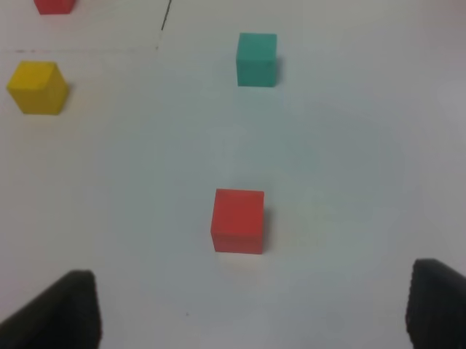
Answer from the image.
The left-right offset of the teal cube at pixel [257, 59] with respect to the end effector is 3.2 centimetres right.
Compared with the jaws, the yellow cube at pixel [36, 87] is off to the left.
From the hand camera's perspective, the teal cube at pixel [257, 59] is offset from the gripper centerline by 0.7 centimetres up.
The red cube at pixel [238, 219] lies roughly 23.4 centimetres from the fingertips.
